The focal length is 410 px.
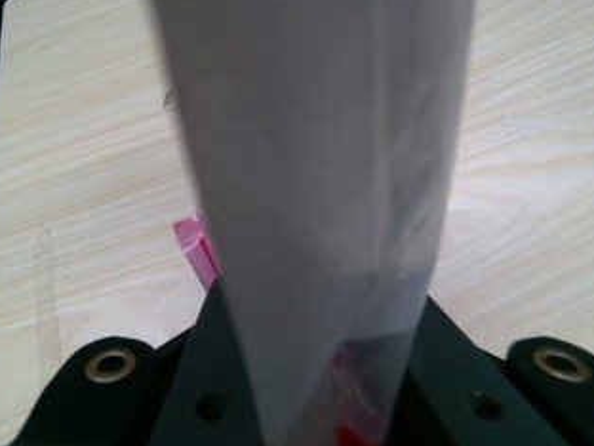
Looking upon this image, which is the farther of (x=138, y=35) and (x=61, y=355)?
(x=138, y=35)

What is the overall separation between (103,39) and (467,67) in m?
0.242

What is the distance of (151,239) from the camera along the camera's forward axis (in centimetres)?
18.7

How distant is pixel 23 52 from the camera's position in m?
0.284

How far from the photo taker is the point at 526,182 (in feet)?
0.627

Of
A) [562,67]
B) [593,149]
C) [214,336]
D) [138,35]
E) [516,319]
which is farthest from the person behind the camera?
[138,35]

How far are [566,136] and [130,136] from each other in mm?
222

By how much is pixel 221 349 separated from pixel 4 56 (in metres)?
0.334

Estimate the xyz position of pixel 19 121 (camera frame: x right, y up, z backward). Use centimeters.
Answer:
(-17.3, 6.4, -24.2)

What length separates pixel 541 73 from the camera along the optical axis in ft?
0.751

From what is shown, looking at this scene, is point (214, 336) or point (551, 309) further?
point (551, 309)

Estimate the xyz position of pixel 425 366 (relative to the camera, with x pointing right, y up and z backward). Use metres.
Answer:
(0.018, -0.020, -0.060)

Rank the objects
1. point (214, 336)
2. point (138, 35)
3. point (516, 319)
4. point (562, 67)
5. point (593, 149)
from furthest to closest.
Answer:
point (138, 35) → point (562, 67) → point (593, 149) → point (516, 319) → point (214, 336)

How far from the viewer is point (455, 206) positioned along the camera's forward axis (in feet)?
0.610

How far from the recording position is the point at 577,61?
232 millimetres

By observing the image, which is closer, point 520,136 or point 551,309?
point 551,309

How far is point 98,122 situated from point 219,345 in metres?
0.215

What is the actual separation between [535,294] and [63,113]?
0.264 meters

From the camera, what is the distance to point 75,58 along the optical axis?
10.77 inches

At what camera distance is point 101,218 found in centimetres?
19.5

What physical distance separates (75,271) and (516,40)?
26.8 cm

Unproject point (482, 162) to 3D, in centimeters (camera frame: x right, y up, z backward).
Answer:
(8.6, 2.8, -19.8)

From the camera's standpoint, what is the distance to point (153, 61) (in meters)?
0.263
